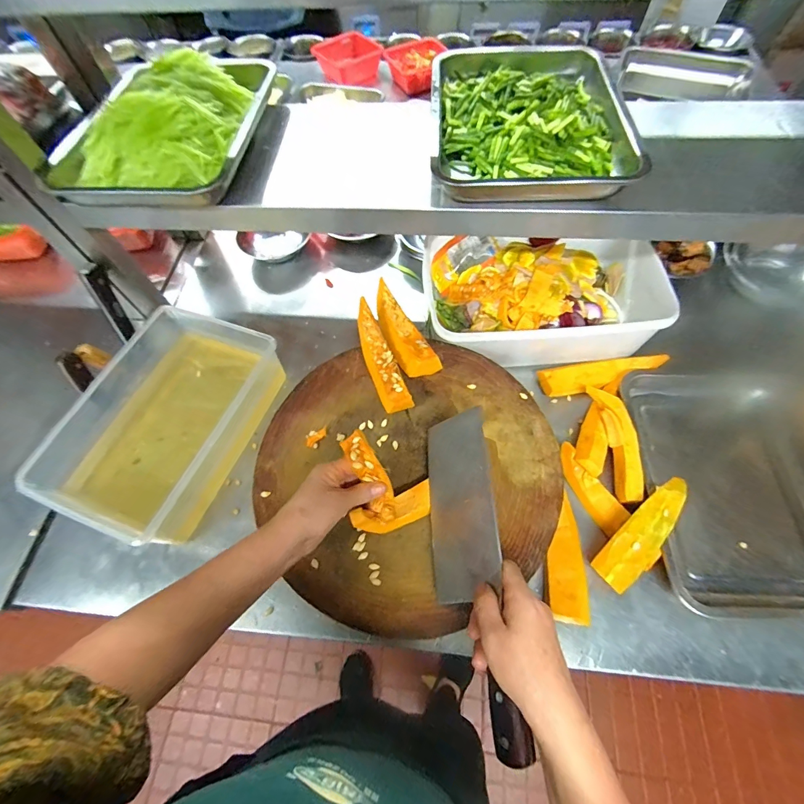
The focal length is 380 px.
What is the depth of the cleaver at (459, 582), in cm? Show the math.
Edge pixels: (448, 418), (503, 765)
Actual size: about 37.5 cm
Size in pixels = sqrt((503 - 448)^2 + (765 - 418)^2) = 351 px
Distance = focal length * actual size / size in pixels = 380 * 37.5 / 351 = 40.6 cm
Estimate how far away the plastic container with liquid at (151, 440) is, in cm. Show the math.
Edge pixels: (217, 319), (89, 527)
Actual size: about 38.3 cm
Size in pixels = sqrt((217 - 89)^2 + (527 - 319)^2) = 244 px
Distance = focal length * actual size / size in pixels = 380 * 38.3 / 244 = 59.6 cm
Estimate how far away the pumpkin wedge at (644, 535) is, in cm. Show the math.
Edge pixels: (686, 484), (602, 579)
Actual size: about 16.6 cm
Size in pixels = sqrt((686 - 602)^2 + (579 - 484)^2) = 127 px
Distance = focal length * actual size / size in pixels = 380 * 16.6 / 127 = 49.7 cm
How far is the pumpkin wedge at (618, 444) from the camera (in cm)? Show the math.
Edge pixels: (603, 389), (635, 504)
Actual size: about 17.5 cm
Size in pixels = sqrt((635 - 603)^2 + (504 - 389)^2) = 119 px
Distance = focal length * actual size / size in pixels = 380 * 17.5 / 119 = 55.9 cm
